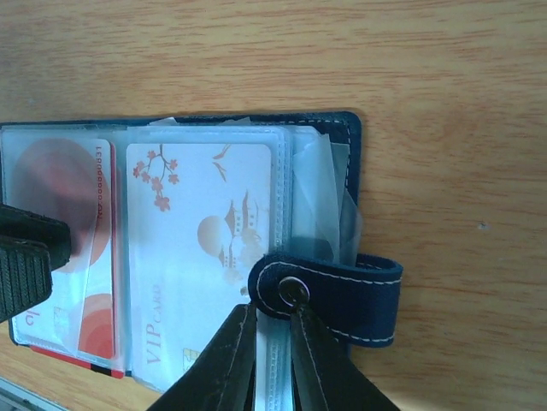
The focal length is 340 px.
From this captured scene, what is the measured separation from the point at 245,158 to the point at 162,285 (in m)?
0.053

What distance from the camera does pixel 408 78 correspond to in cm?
9.0

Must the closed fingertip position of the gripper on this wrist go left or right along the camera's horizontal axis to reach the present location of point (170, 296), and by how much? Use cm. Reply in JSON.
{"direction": "left", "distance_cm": 3.5}

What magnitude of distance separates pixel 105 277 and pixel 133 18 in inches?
3.78

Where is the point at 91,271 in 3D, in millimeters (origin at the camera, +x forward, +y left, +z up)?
(129, 70, -26)

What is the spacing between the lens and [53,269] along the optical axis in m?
0.125

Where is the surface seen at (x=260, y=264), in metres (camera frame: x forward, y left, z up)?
(0.095, 0.003, -0.017)

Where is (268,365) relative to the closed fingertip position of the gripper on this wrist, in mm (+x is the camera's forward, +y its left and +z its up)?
(7, 1, -15)

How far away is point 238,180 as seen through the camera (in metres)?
0.098

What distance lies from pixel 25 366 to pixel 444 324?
194mm

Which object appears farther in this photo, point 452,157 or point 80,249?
point 80,249

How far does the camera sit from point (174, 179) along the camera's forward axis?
10.7 centimetres

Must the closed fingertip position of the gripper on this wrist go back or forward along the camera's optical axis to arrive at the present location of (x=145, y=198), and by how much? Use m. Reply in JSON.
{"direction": "forward", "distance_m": 0.018}

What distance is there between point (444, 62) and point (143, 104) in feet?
0.325

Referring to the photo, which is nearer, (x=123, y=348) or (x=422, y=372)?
(x=422, y=372)

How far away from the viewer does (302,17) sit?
0.099 m

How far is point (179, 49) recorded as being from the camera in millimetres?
115

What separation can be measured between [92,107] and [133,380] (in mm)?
114

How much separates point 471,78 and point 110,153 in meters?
0.115

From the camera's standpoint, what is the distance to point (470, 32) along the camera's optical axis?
8.4 centimetres

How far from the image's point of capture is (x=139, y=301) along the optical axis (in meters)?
0.119

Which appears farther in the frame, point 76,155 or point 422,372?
point 76,155

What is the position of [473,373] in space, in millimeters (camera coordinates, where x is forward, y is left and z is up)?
(93, -56, -48)

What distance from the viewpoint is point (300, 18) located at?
0.099 m

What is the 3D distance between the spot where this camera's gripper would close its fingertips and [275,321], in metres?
0.005
